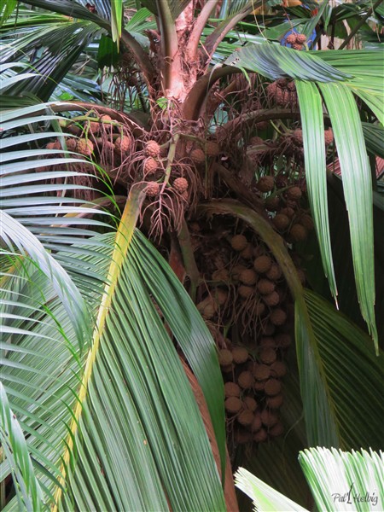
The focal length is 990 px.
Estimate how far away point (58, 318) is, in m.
3.156
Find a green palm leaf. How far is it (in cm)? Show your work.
Pixel: (355, 191)
Edges: (340, 84), (375, 347)
Span in the image = √((375 - 340)² + (347 - 84)²) = 265 px
True span ≈ 81.3 cm
Distance = focal length · true span / span in the image = 990 · 81.3 / 265 = 303.7 cm
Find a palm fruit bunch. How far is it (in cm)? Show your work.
Pixel: (282, 93)
Edges: (268, 84), (297, 101)
Span in the image = √((297 - 268)² + (101 - 84)²) = 34 px
True span ≈ 12.3 cm
Distance = focal length · true span / span in the image = 990 · 12.3 / 34 = 358.1 cm
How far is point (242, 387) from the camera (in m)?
3.791
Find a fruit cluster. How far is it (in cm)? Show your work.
Pixel: (254, 389)
Edges: (248, 442), (262, 337)
Span in the image = √((262 - 248)² + (442 - 337)²) = 106 px
True span ≈ 40.9 cm
Distance = focal length · true span / span in the image = 990 · 40.9 / 106 = 382.0 cm
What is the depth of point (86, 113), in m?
3.674
